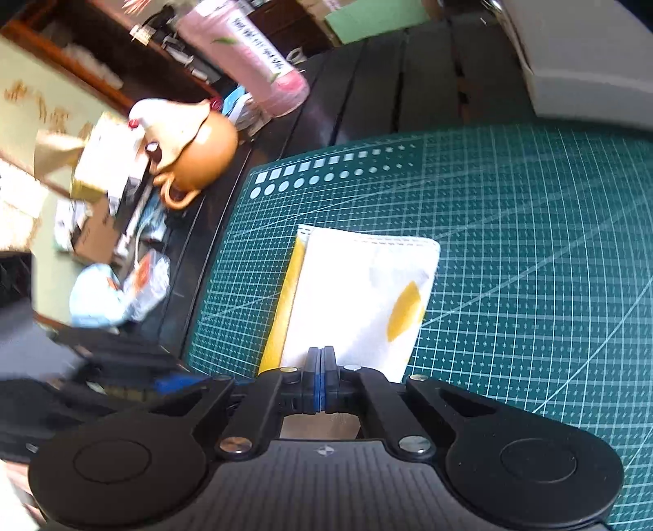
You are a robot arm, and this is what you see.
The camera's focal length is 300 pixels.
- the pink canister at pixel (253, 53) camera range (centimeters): 24.4
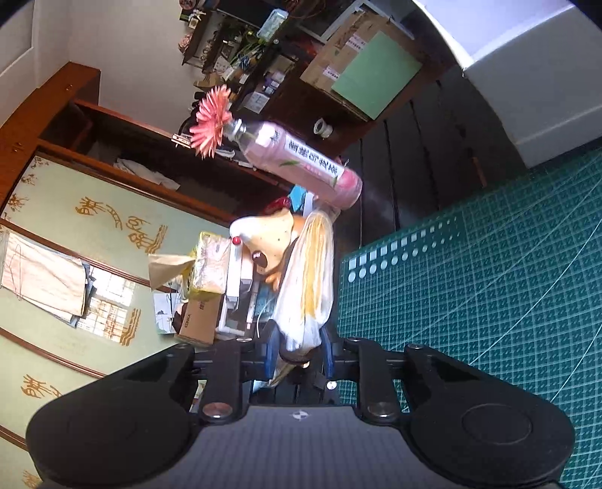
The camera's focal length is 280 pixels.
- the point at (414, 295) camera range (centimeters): 26.5
